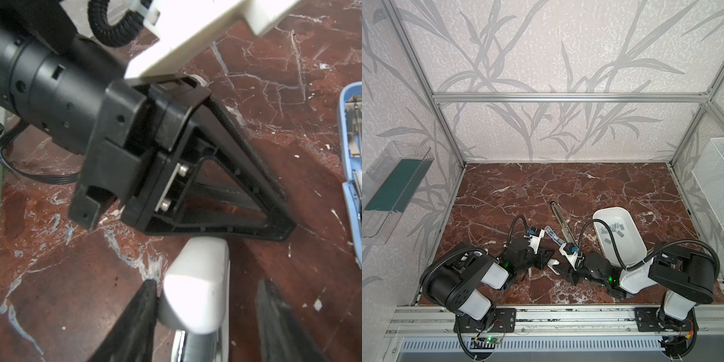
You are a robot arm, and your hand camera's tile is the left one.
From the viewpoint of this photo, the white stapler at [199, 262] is 97 mm away.
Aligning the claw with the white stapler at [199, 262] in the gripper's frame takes 1 mm left and 7 mm up.
